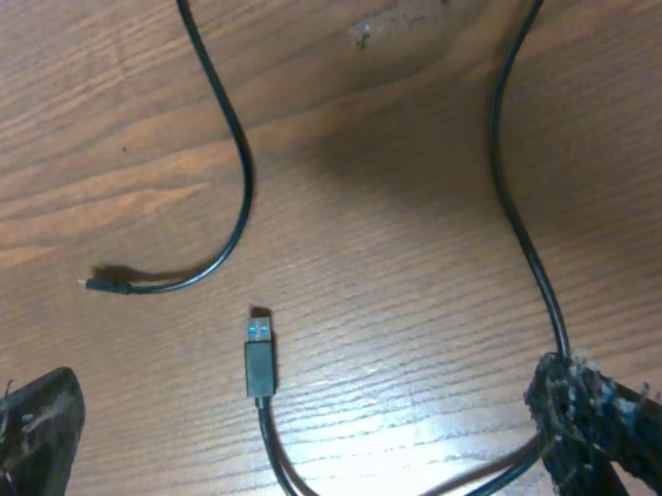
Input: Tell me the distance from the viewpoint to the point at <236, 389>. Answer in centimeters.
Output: 23.2cm.
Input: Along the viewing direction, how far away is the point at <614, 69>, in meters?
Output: 0.211m.
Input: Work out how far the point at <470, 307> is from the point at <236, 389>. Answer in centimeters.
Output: 12.5cm.
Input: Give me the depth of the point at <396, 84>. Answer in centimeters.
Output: 22.6cm.
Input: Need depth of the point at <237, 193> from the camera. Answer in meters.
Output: 0.236m.
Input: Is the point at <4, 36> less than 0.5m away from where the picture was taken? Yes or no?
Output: Yes.
